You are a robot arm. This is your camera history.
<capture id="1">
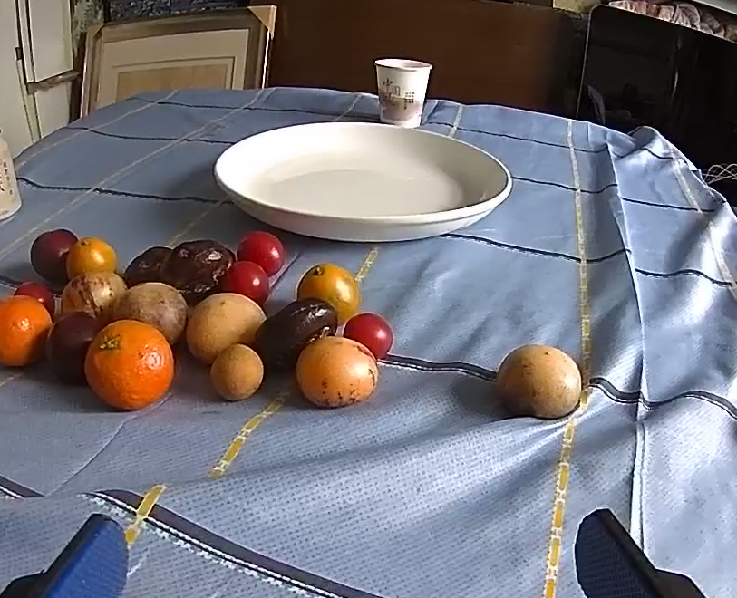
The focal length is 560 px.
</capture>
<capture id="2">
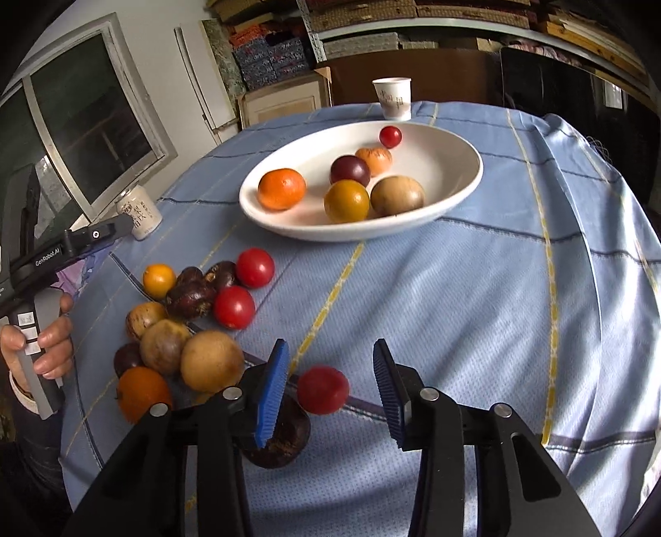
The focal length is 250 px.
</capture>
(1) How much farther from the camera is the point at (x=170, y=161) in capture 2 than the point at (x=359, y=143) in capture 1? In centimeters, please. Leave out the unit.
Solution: 53.3
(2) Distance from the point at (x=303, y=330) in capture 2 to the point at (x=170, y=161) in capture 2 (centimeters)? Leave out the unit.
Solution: 148.7
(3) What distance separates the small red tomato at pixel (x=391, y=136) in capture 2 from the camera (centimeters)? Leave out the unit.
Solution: 28.4
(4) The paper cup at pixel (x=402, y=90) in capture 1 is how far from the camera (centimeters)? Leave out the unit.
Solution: 67.8
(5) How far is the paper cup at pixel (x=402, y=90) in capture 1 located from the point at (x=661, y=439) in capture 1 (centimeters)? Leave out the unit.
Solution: 55.2
